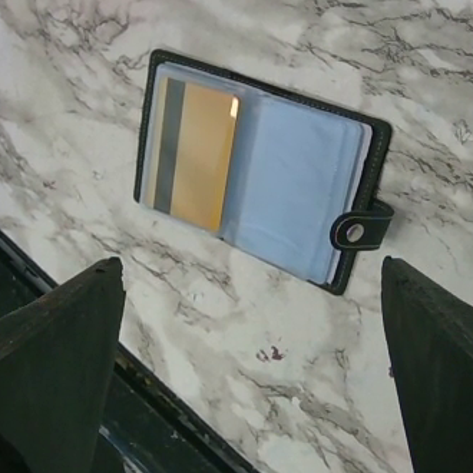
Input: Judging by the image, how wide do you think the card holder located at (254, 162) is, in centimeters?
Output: 10.0 cm
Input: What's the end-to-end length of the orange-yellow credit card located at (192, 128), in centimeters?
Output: 8.4 cm
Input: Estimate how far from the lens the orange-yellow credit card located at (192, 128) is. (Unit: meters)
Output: 0.334 m
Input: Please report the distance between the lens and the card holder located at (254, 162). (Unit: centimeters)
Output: 32.4 cm
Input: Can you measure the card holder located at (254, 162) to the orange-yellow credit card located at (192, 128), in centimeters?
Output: 4.4 cm
